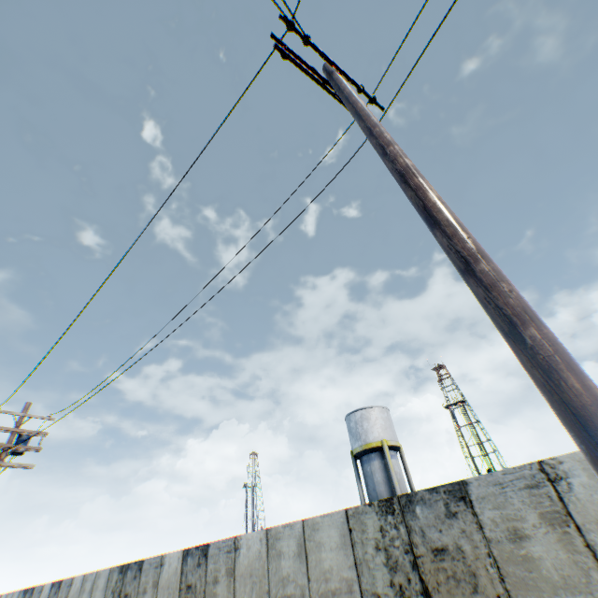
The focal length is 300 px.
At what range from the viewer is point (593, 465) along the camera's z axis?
126 cm

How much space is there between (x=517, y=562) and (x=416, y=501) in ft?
5.00

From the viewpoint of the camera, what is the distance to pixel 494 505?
4.67m

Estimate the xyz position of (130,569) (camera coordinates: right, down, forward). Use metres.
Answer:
(-5.83, 9.35, 10.34)

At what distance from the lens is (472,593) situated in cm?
443

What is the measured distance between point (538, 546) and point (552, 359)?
15.3ft

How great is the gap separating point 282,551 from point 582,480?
597 cm

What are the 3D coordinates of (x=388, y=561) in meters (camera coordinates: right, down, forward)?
(1.59, 4.66, 5.32)

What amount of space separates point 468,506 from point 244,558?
18.6ft

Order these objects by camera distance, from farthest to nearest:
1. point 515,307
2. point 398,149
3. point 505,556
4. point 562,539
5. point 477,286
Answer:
1. point 505,556
2. point 562,539
3. point 398,149
4. point 477,286
5. point 515,307

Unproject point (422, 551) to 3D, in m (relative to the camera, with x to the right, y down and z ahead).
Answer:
(2.09, 4.26, 5.04)

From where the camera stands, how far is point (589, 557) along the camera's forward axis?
385cm

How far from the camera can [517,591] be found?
4133 millimetres

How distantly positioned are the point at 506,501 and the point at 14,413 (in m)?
17.8

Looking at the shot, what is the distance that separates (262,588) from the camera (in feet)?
22.1

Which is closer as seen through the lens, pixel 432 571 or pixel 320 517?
pixel 432 571

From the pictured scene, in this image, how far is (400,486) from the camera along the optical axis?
22922mm

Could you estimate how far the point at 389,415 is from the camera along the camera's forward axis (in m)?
26.6

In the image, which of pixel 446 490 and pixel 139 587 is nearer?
pixel 446 490

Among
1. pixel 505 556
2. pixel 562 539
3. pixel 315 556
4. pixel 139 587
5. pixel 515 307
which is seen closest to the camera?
pixel 515 307

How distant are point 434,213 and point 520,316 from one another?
105cm

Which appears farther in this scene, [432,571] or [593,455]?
[432,571]

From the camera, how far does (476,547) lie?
15.1 feet
